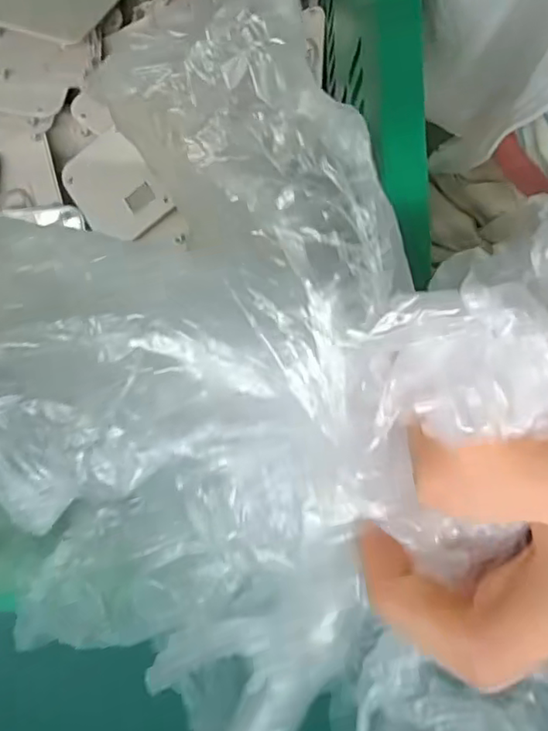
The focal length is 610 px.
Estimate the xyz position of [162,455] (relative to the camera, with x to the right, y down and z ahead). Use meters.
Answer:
(-0.029, 0.020, 0.171)

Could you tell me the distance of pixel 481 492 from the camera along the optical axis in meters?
0.156

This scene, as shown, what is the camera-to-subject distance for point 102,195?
1.440ft

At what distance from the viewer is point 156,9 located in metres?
0.533

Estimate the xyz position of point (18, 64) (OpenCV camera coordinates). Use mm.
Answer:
(-230, -273, 504)

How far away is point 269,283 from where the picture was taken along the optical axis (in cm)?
17.5

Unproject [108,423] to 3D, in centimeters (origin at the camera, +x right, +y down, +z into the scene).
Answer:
(-4.4, 1.2, 17.4)

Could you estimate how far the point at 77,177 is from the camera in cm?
49.1

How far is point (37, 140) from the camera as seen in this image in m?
0.528

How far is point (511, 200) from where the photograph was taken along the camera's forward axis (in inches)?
16.48

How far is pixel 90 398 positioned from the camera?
0.175 meters

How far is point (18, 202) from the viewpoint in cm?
53.9
